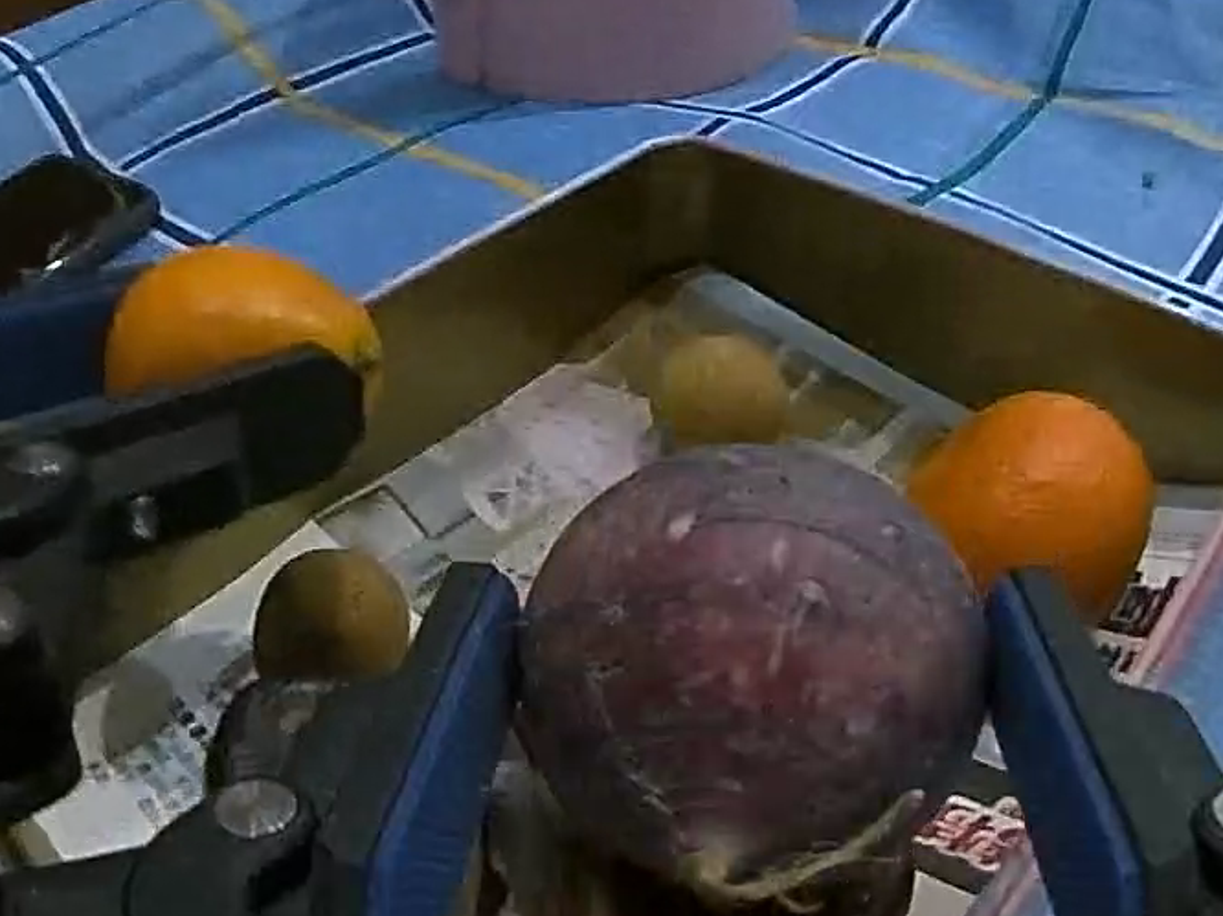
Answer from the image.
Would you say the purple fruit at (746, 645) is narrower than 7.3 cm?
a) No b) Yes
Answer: b
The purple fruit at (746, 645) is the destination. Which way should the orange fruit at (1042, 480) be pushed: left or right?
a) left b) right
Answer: a
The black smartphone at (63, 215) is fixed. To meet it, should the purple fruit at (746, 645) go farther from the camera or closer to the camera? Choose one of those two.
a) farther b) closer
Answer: a
